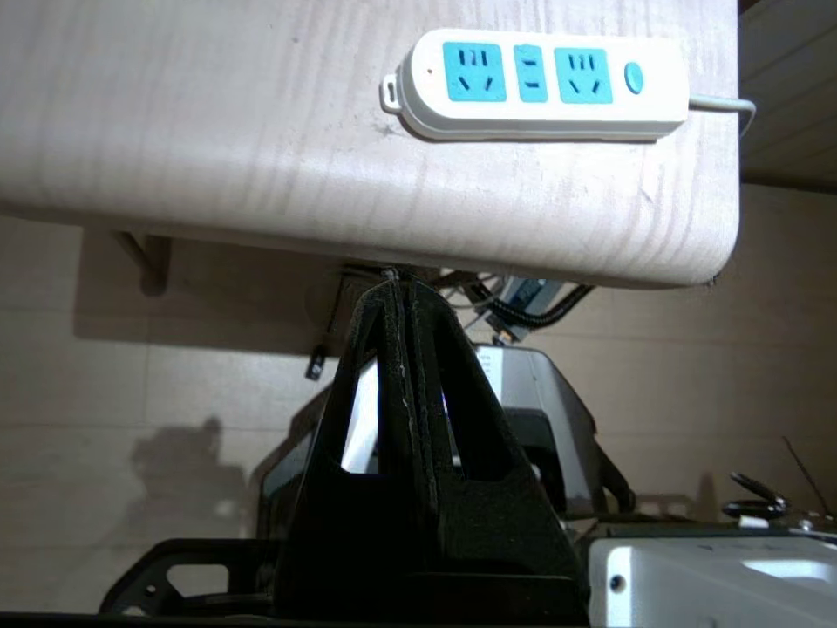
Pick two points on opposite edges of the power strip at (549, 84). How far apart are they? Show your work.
Real size: about 18.1 cm
Edge pixels: (382, 84), (688, 85)
Size in the image = sqrt((688 - 382)^2 + (85 - 84)^2) = 306 px
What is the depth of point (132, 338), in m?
1.06
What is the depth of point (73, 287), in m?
1.04
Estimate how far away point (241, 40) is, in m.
0.31
